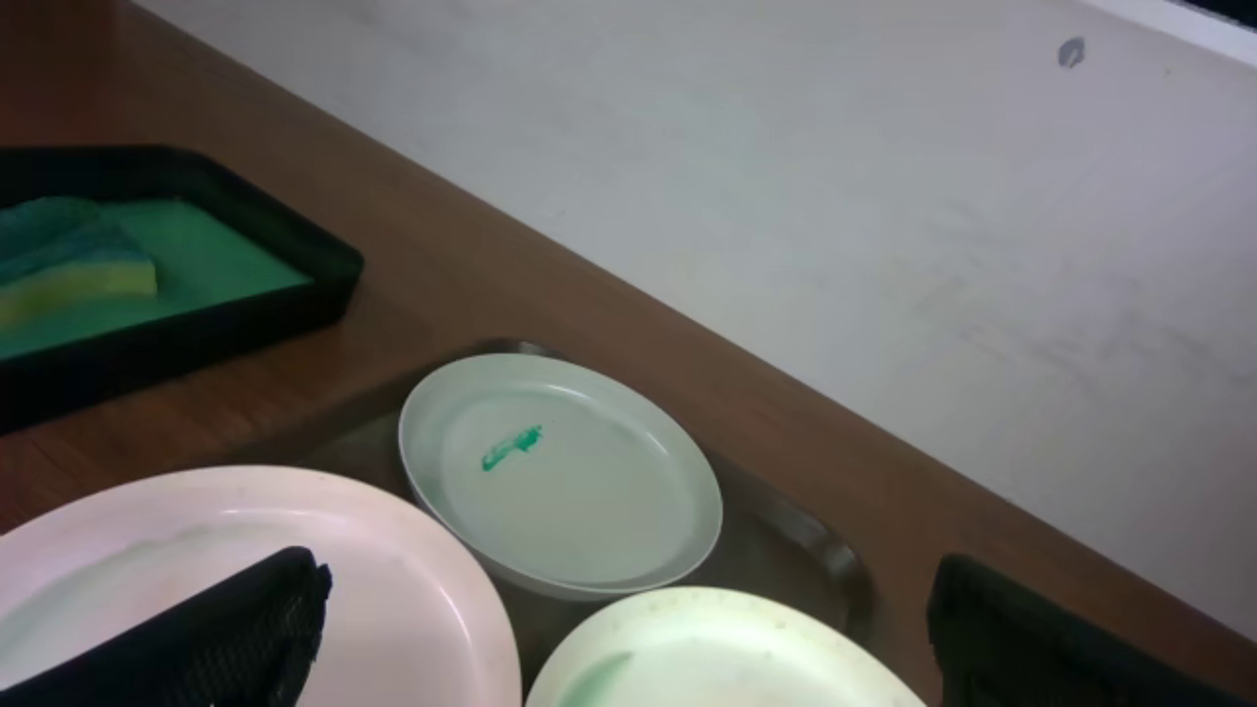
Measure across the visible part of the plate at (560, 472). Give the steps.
Physical size ≈ 19.1 cm
Opposite edges: (406, 402), (707, 552)
Size in the image = √((707 − 406)² + (552 − 402)²) = 336 px
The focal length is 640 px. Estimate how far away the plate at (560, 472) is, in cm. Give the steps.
Depth = focal length × physical size / size in the image = 640 × 19.1 / 336 = 36.4 cm
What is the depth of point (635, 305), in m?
0.65
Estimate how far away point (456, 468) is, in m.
0.35
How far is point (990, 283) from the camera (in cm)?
55.7
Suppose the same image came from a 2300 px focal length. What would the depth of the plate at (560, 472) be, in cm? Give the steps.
Depth = focal length × physical size / size in the image = 2300 × 19.1 / 336 = 130.7 cm
